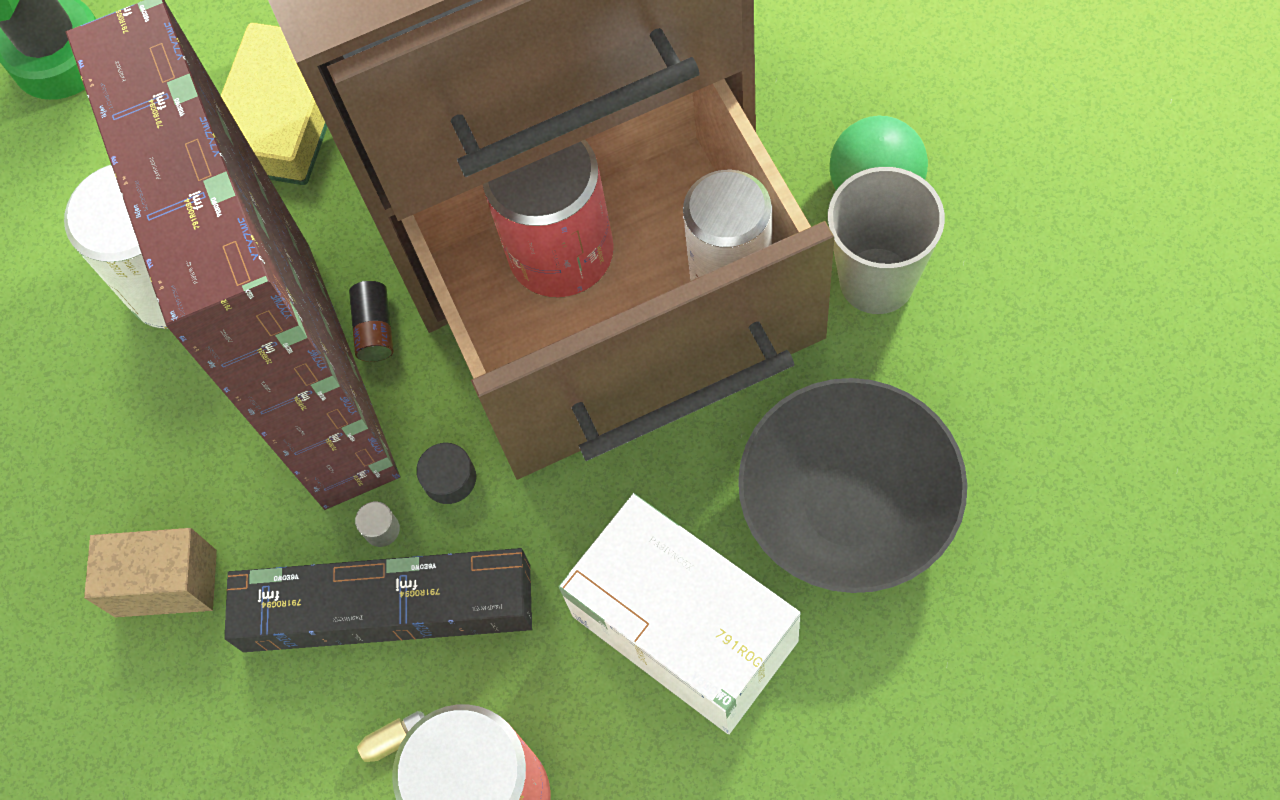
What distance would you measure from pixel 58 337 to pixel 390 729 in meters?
0.385

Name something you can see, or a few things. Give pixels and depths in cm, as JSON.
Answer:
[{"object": "bowl", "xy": [852, 485], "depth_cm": 98.5}, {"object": "battery", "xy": [371, 321], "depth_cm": 103.4}]

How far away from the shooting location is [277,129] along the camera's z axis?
1.086m

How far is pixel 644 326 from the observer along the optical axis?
0.881 metres

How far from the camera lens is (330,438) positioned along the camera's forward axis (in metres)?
0.923

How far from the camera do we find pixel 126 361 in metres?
1.066

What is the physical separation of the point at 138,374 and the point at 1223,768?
2.471ft

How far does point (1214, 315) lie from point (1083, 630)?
23.8cm

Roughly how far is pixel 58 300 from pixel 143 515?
0.184 m

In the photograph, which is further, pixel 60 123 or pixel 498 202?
pixel 60 123

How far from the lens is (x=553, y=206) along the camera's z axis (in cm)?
94.6

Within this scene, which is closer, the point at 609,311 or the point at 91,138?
the point at 609,311

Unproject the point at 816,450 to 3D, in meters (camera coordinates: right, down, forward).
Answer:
(0.115, 0.033, 0.992)

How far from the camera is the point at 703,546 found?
0.904 metres

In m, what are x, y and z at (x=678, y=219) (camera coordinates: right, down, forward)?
(0.027, -0.126, 1.061)

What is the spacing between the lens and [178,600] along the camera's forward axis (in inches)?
37.96

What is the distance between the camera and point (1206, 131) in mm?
1068

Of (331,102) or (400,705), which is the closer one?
(331,102)
